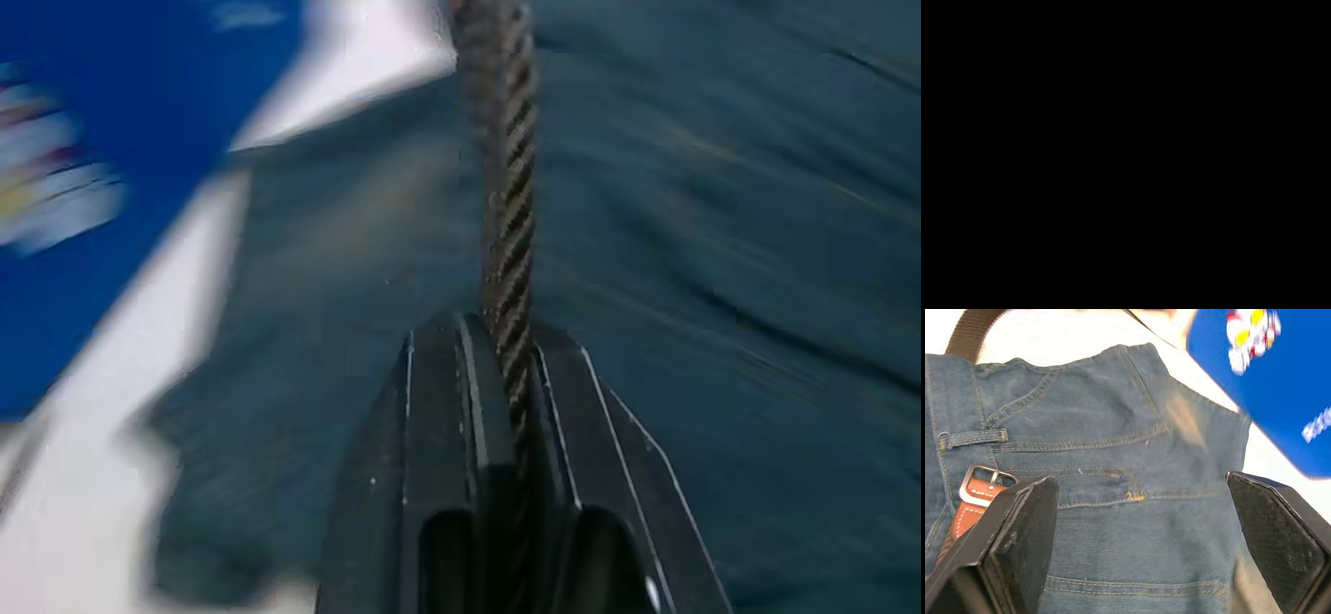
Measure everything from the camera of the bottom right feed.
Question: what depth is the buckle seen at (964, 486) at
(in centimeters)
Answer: 18.4 centimeters

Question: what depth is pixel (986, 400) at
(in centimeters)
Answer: 24.7 centimeters

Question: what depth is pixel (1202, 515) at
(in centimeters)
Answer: 24.7 centimeters

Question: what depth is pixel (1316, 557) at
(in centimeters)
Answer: 5.8 centimeters

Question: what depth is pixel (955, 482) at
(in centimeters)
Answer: 19.7 centimeters

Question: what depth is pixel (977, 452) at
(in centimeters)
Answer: 21.6 centimeters

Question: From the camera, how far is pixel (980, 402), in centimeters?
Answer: 24.3 centimeters

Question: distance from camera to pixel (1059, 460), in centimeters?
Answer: 24.5 centimeters

